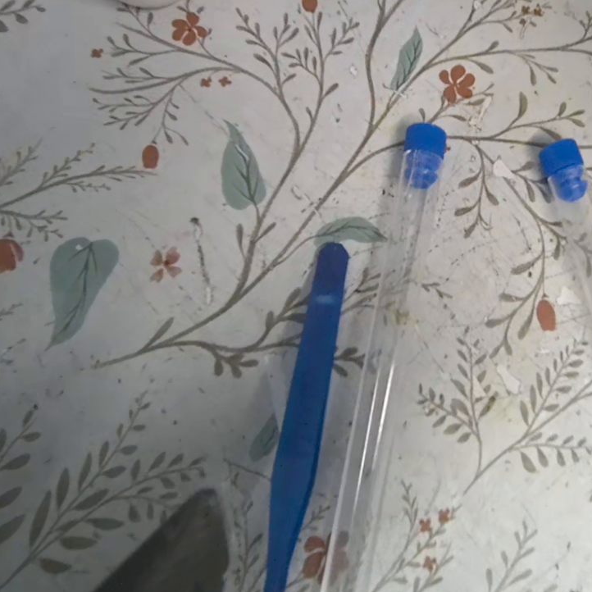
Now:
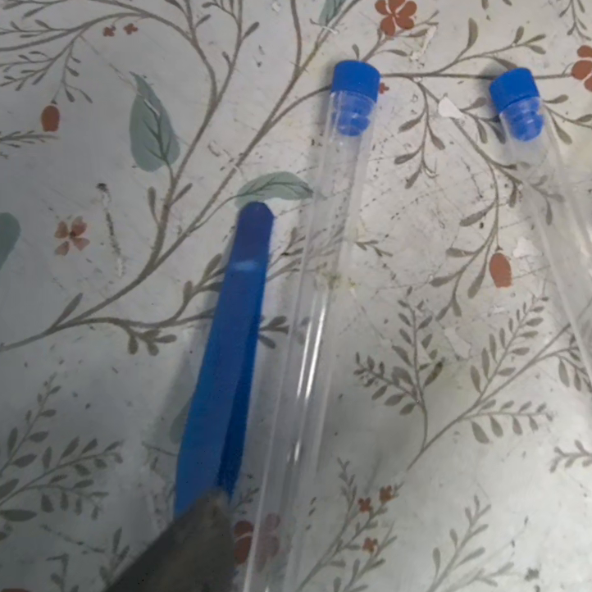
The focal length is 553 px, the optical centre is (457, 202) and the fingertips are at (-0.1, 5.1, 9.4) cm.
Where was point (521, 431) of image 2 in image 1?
[564, 463]
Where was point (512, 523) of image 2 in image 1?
[556, 547]
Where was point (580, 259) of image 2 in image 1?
out of view
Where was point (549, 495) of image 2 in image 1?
[589, 523]
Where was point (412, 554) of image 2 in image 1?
[467, 574]
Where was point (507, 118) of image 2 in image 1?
[555, 181]
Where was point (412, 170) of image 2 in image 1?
[469, 222]
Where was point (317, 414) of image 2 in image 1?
[384, 439]
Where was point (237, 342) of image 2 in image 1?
[319, 370]
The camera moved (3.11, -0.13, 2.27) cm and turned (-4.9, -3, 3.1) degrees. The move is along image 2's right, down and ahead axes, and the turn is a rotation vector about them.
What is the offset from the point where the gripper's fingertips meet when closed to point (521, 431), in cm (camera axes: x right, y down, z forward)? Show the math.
In image 1: (564, 463)
Lens distortion: small
Without the rotation = (564, 463) rotated by (4.9, 3, -3.1) degrees = (602, 403)
Shift in x = 602 − 521 = 81 px
Pixels from centre = 602 − 457 = 145 px
Depth = (focal length × move right − pixels from centre × move ahead) ÷ shift = (553 × 3.11 − 145 × 2.27) ÷ 81 = (1719.83 − 329.15) ÷ 81 = 1390.68 ÷ 81 = 17.2 cm
Right of the camera ≈ 2.0 cm
Down from the camera ≈ 6.7 cm
Offset = (right, down, depth) − fingertips = (2.0, 6.7, 17.2) − (-0.1, 5.1, 9.4) = (2.1, 1.6, 7.8) cm
If I closed now, would that point be between the fingertips? no
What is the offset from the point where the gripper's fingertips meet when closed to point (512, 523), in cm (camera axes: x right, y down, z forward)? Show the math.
In image 1: (556, 547)
Lens distortion: small
Without the rotation = (556, 547) rotated by (4.9, 3, -3.1) degrees = (597, 482)
Shift in x = 597 − 512 = 85 px
Pixels from centre = 597 − 457 = 140 px
Depth = (focal length × move right − pixels from centre × move ahead) ÷ shift = (553 × 3.11 − 140 × 2.27) ÷ 85 = (1719.83 − 317.8) ÷ 85 = 1402.03 ÷ 85 = 16.5 cm
Right of the camera ≈ 1.7 cm
Down from the camera ≈ 9.0 cm
Offset = (right, down, depth) − fingertips = (1.7, 9.0, 16.5) − (-0.1, 5.1, 9.4) = (1.8, 3.9, 7.1) cm
If I closed now, would that point be between the fingertips? no
